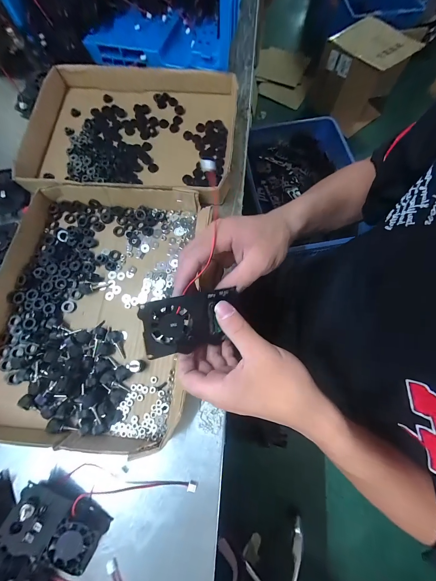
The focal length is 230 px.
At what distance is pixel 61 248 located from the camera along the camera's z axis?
12.77 inches

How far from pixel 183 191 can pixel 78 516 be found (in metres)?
0.382

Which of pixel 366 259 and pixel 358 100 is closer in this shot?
pixel 366 259

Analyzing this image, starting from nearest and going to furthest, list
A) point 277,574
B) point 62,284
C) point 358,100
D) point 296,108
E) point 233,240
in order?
point 233,240 → point 62,284 → point 277,574 → point 358,100 → point 296,108

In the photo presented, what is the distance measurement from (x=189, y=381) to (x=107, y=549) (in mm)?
200

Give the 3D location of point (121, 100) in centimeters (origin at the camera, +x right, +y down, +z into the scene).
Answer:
(-16.7, -32.9, 40.5)

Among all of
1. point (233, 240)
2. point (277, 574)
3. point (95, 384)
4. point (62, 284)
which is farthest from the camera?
point (277, 574)

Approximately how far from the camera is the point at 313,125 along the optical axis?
0.979 metres

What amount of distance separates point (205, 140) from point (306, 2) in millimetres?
2252

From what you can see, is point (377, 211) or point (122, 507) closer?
point (122, 507)

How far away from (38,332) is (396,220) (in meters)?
0.407

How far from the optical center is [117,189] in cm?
32.4

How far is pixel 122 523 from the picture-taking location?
24.1 centimetres

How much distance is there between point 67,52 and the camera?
1.356ft

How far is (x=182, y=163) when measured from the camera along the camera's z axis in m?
0.372

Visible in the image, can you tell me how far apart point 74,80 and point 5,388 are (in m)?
0.495

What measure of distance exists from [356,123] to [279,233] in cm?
149.1

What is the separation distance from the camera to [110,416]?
0.856 ft

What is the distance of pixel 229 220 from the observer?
229 millimetres

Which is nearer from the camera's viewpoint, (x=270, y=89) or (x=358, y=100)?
(x=358, y=100)

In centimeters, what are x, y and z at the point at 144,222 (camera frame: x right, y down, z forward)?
(-10.6, -9.9, 34.0)

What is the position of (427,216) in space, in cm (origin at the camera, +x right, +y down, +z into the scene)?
(17.4, -6.2, 19.5)

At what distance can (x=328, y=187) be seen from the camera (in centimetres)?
31.4
